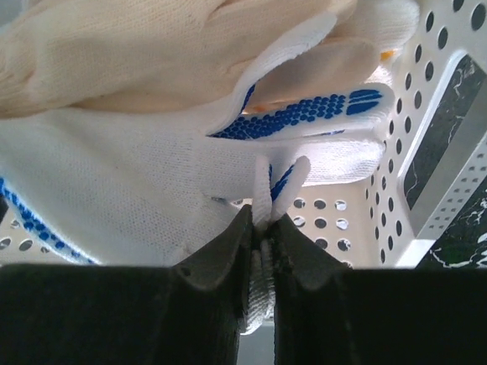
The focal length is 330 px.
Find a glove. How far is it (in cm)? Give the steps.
Location: (111, 188)
Edges: (20, 215), (390, 92)
Apparent span = sqrt((390 - 20)^2 + (215 - 92)^2) = 390 px
True span: about 17.2 cm
Depth = focal length * true span / apparent span = 330 * 17.2 / 390 = 14.6 cm
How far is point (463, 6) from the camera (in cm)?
11.7
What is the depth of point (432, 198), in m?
0.140
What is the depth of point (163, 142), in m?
0.147
